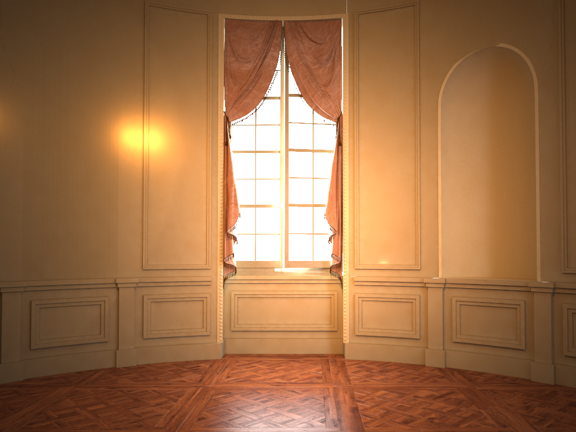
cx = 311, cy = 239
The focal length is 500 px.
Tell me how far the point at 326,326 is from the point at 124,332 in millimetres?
2145

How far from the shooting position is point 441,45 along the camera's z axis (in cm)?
510

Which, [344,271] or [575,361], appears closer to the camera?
[575,361]

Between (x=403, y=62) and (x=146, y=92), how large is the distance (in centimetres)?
271

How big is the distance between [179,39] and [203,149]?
120 centimetres

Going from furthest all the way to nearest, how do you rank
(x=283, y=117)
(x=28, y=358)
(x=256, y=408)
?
1. (x=283, y=117)
2. (x=28, y=358)
3. (x=256, y=408)

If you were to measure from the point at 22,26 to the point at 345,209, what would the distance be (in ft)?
11.6

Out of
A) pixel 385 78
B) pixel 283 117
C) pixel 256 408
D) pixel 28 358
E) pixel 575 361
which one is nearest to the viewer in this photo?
pixel 256 408

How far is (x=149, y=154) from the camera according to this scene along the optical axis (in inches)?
205

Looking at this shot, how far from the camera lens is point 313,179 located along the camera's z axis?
5647 mm

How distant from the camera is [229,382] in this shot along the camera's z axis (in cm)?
440

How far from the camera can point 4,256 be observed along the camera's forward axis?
4.45m

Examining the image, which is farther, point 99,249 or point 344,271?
point 344,271

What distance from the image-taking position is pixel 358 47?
17.8ft

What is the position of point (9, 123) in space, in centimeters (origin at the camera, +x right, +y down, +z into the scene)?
(-272, -104, 450)

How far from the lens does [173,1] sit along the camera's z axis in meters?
5.35

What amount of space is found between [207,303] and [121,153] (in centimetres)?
179

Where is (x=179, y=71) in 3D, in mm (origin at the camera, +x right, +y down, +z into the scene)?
(-1408, -1800, 5348)

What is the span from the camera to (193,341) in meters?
5.33

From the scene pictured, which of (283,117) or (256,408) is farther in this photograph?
(283,117)

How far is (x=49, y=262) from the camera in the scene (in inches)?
185

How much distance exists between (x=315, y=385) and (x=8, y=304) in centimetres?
281

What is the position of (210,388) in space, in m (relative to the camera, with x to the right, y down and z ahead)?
(-0.85, 1.26, 4.20)
